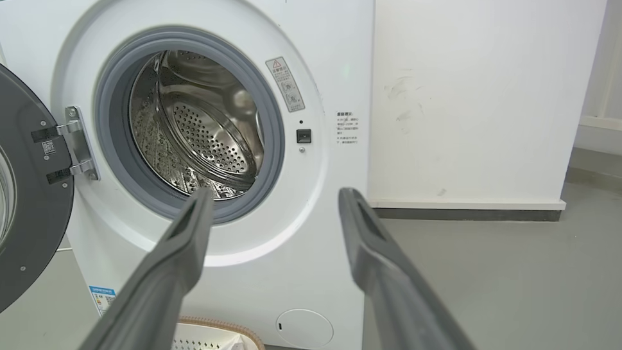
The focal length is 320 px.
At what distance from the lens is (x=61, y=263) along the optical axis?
3.192ft

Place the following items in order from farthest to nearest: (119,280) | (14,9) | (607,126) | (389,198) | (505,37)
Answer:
(607,126)
(389,198)
(505,37)
(119,280)
(14,9)

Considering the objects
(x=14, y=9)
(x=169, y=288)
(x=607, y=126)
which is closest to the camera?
(x=169, y=288)

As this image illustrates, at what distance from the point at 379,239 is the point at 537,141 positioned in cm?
117.8

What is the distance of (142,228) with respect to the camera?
1.956 feet

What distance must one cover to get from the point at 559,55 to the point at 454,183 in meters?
0.453

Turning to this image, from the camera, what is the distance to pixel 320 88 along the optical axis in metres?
0.446

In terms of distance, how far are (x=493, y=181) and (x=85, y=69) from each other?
3.838 feet

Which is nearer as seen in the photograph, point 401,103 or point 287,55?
point 287,55

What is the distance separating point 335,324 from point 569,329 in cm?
53.5

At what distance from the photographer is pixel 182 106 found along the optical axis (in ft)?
2.880

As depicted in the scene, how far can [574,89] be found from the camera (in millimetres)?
981

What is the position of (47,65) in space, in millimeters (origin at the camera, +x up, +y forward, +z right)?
(184, 469, -436)

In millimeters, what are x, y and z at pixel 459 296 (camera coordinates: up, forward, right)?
(-307, 839, 371)

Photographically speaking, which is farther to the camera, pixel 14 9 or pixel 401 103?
pixel 401 103

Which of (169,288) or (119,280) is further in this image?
(119,280)

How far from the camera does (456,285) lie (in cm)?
87.4

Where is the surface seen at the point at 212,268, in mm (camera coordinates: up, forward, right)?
(-180, 591, -190)

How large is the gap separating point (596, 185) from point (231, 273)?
150.9cm

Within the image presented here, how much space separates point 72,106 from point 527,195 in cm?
129.6

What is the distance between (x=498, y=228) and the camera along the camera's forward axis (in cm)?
111.7

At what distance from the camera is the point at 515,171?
1089 mm

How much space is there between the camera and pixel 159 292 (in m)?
0.069
